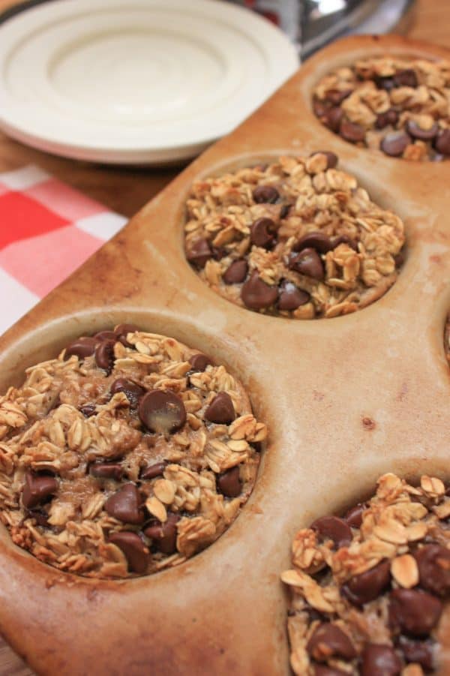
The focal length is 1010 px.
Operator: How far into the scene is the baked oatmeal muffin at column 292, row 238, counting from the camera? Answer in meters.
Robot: 0.303 meters
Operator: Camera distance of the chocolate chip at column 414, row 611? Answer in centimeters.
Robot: 22.7 centimeters
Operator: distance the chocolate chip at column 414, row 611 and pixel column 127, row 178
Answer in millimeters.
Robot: 224 millimeters
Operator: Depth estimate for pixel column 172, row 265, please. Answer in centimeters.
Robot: 30.1 centimeters
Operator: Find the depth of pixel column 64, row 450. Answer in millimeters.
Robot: 256 millimeters
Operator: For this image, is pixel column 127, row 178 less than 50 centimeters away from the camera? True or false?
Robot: True
